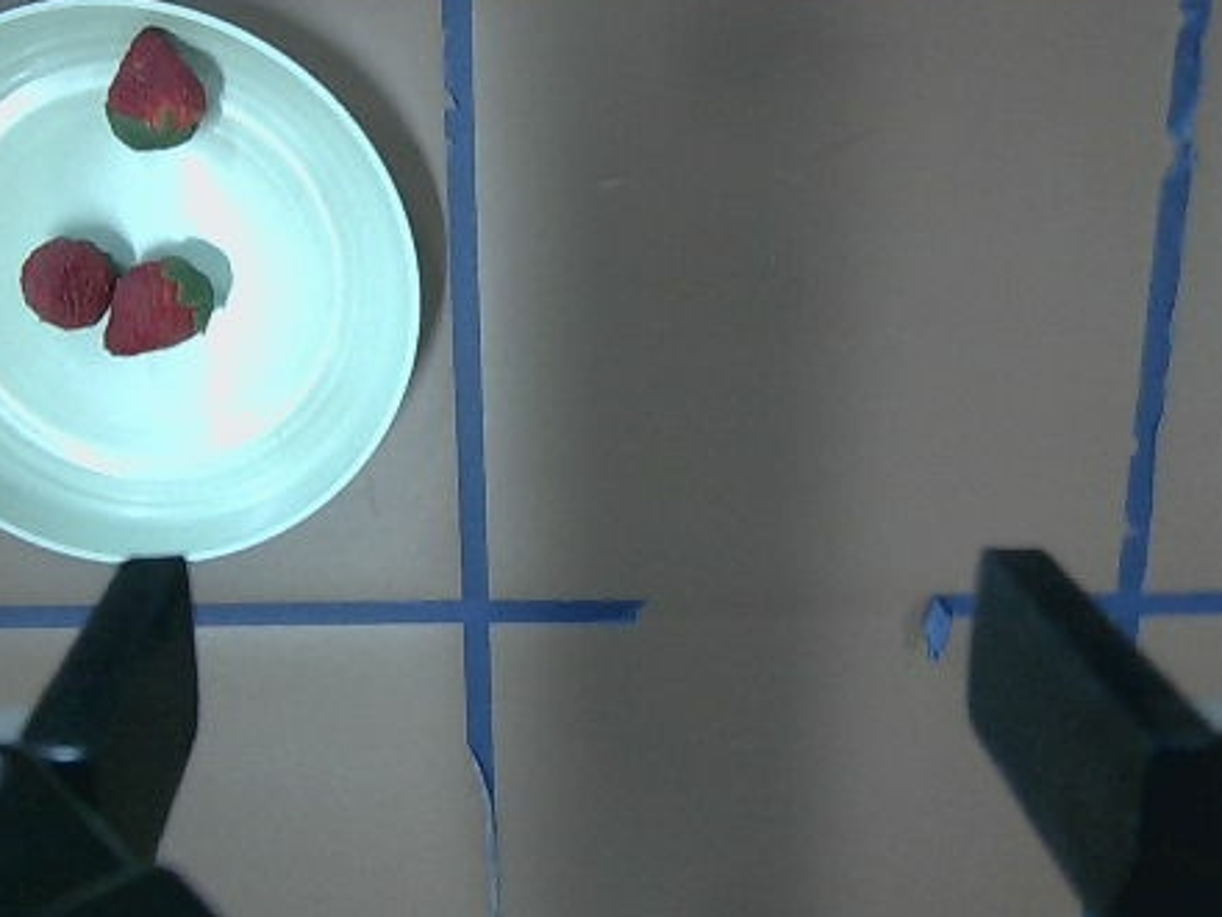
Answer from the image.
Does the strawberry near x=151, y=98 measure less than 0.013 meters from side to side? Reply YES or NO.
NO
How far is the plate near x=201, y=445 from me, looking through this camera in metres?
0.461 meters
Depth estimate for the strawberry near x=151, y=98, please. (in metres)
0.405 meters
